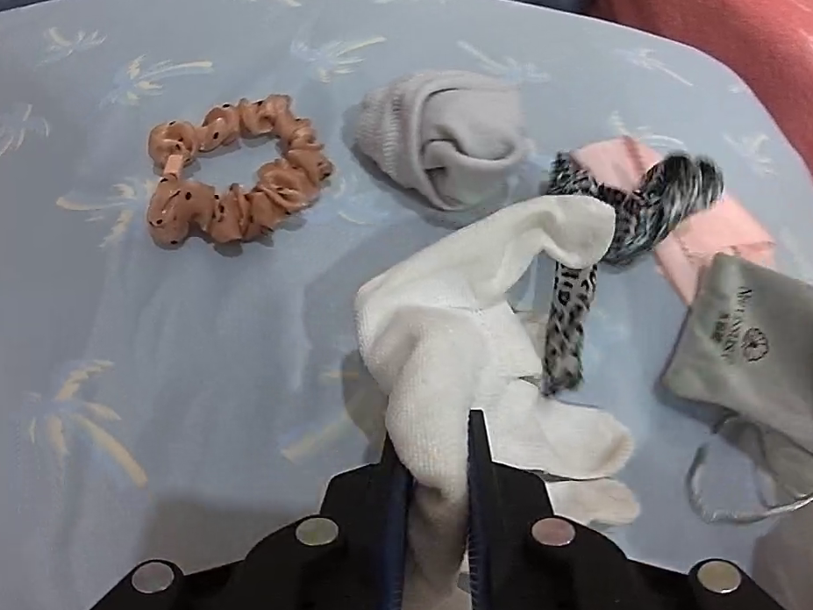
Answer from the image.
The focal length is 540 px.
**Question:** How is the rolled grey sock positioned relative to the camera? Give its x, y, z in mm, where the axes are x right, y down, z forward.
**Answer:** (2, -52, 177)

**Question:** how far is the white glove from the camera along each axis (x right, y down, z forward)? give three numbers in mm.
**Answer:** (5, 7, 125)

